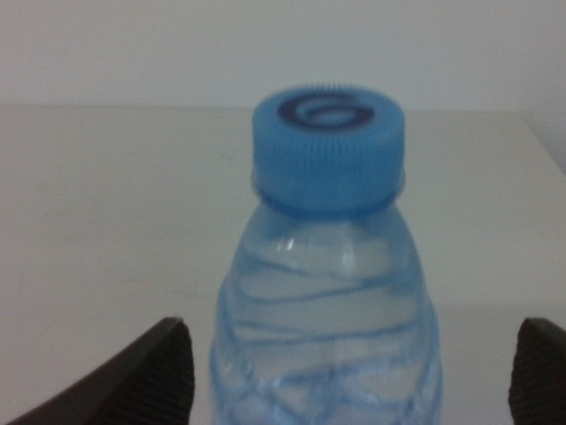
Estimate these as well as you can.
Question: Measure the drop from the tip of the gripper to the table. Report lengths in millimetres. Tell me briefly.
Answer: The tips are 113 mm up.

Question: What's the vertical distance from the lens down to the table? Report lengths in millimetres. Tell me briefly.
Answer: It's 203 mm up.

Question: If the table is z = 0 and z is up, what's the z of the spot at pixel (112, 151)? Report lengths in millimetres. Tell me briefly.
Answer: Its height is 0 mm.

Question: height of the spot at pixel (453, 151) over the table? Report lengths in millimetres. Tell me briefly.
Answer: It's 0 mm up.

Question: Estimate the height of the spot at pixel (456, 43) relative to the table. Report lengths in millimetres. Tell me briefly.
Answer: It's 67 mm up.

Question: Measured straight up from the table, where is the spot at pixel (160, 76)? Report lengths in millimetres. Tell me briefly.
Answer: It's 33 mm up.

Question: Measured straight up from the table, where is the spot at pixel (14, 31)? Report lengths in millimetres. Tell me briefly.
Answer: Its height is 71 mm.

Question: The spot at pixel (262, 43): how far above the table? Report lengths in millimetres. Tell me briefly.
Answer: It's 65 mm up.

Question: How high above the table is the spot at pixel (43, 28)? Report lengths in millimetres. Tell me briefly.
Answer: It's 74 mm up.

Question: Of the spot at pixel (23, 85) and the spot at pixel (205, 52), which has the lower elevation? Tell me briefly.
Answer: It's the spot at pixel (23, 85).

